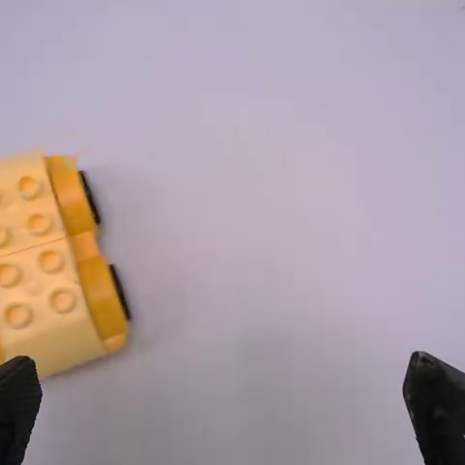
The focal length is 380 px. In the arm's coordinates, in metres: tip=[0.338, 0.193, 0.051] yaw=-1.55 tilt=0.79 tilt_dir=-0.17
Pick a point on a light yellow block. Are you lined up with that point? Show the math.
Light yellow block: at (15, 217)
Spot straight below the gripper: (186, 369)
Gap right in the image ≈ -0.072 m
Gap up in the image ≈ 0.058 m
Image right, in the arm's axes = (cos(yaw), sin(yaw)) = (cos(-1.55), sin(-1.55)) = (0.021, -1.000)
Image up, in the arm's axes = (-sin(yaw), cos(yaw)) = (1.000, 0.021)
Move = gap right · image right + gap up · image up = -0.072 · (0.021, -1.000) + 0.058 · (1.000, 0.021) = (0.056, 0.073) m
Goal = tip + move = (0.338, 0.193) + (0.056, 0.073) = (0.394, 0.266) m
Distance to move = √(0.056² + 0.073²) = 0.092 m
Lined up (within 0.02 m)? 0.092 ≥ 0.02, so no
